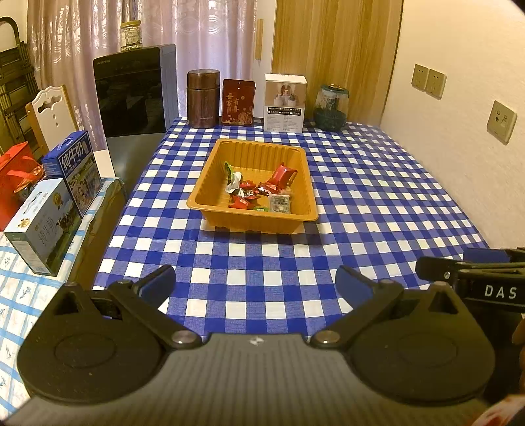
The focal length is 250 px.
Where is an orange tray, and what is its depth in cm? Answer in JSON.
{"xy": [259, 149], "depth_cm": 58.8}
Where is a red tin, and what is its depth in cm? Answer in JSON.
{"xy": [238, 102], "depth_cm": 76.6}
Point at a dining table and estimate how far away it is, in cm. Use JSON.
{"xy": [377, 197], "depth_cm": 54.8}
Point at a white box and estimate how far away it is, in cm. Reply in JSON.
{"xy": [284, 103], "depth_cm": 73.9}
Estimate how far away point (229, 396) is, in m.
0.040
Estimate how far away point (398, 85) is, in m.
0.777
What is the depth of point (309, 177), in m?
0.483
